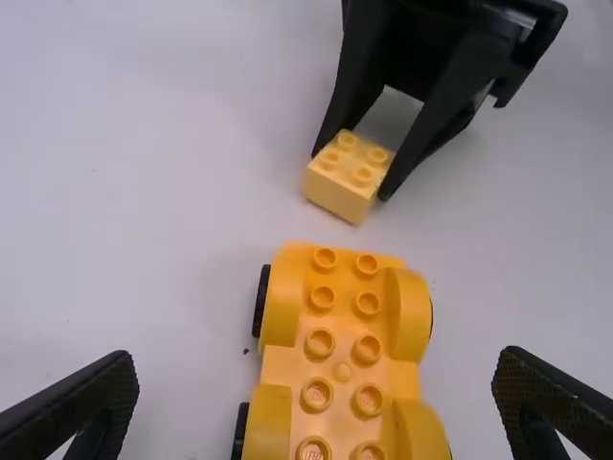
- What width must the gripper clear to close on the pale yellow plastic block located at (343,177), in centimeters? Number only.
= 3.3
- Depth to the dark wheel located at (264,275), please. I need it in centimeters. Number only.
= 13.1
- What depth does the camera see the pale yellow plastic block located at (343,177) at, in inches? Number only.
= 6.7
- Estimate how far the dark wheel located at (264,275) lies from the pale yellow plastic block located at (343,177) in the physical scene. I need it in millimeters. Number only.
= 64
